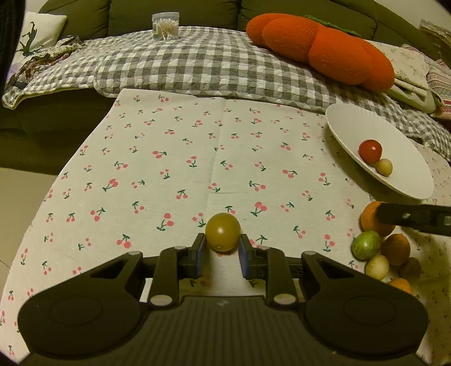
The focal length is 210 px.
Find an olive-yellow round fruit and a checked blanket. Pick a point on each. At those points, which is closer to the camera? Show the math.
Olive-yellow round fruit: pixel (222, 232), depth ≈ 14.5 cm
Checked blanket: pixel (197, 65), depth ≈ 31.2 cm
Depths: 14.5 < 31.2
Closer: olive-yellow round fruit
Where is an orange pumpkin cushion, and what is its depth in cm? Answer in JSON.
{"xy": [324, 50], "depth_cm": 27.4}
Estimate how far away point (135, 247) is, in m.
0.160
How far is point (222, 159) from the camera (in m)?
0.235
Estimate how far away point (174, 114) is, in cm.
29.3
